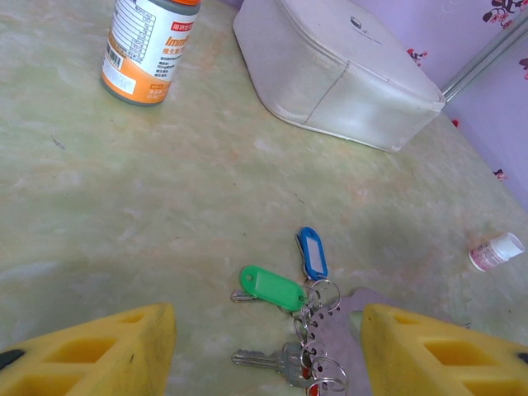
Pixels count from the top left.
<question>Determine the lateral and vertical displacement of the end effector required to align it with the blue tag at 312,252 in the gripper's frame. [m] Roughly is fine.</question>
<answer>Right: 0.03 m, down: 0.09 m</answer>
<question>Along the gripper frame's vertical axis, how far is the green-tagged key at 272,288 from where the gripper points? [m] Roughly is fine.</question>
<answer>Down: 0.08 m</answer>
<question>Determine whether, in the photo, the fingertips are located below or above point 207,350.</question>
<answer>Above</answer>
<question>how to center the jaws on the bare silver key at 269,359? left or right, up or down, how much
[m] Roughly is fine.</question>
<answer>Right: 0.00 m, down: 0.10 m</answer>
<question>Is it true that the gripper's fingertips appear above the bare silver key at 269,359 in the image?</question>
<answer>Yes</answer>
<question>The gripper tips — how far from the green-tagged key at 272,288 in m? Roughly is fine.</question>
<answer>Approx. 0.12 m</answer>
